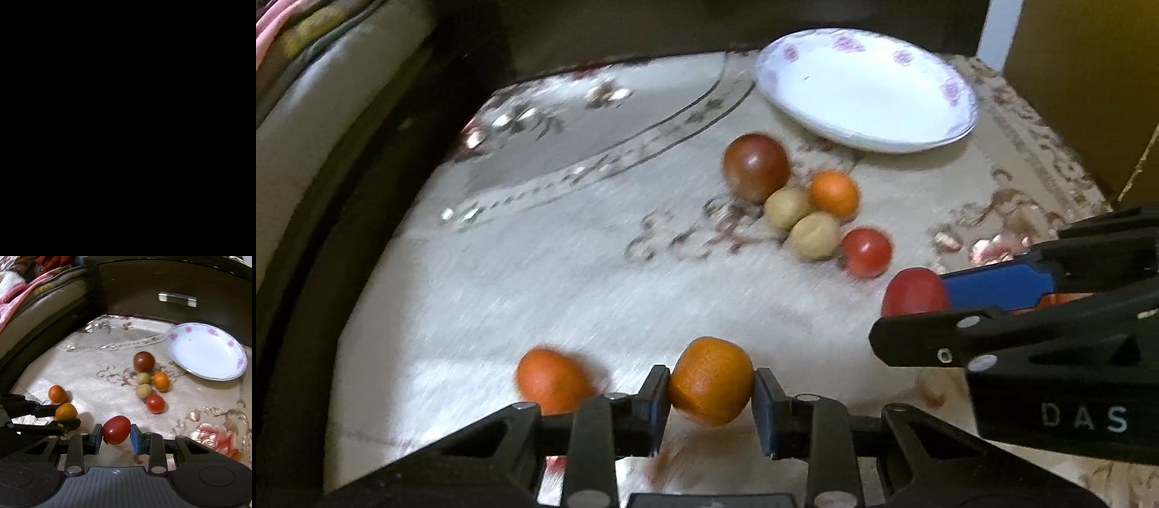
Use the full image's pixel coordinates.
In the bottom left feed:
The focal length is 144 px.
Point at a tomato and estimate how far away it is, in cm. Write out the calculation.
Location: (116, 429)
Opposite edges: (109, 443), (123, 415)
Size in the image = sqrt((123 - 109)^2 + (443 - 415)^2) = 31 px
Real size ≈ 3.1 cm
Depth = focal length * real size / size in the image = 144 * 3.1 / 31 = 14.4 cm
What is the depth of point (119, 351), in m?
0.315
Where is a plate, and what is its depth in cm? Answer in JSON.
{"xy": [207, 349], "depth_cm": 26.5}
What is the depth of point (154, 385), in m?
0.245
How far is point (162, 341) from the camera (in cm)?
31.2
